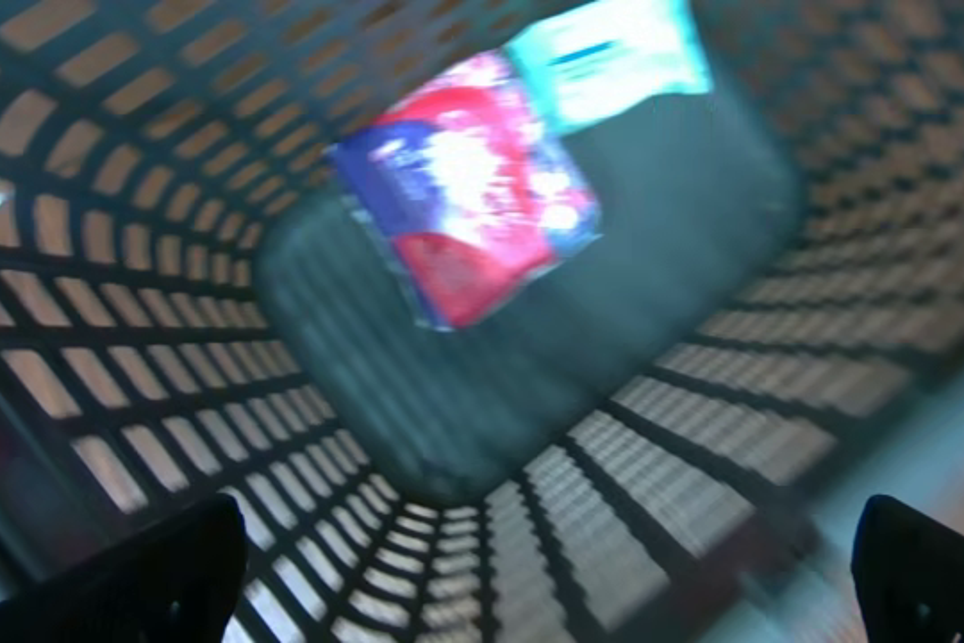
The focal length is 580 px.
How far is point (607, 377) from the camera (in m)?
0.394
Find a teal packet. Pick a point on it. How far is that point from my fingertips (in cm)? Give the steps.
Where the fingertips would meet: pixel (532, 530), depth ≈ 9.5 cm
Teal packet: pixel (611, 54), depth ≈ 38.6 cm
Forward = object depth - fingertip depth = 38.6 - 9.5 = 29.1 cm
Right of the fingertips ≈ 5.0 cm
Down from the fingertips ≈ -21.5 cm
Distance = √(forward² + right² + down²) = √(29.1² + 5.0² + (-21.5)²) = 36.5 cm
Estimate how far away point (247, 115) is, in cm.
30.1
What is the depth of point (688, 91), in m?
0.413
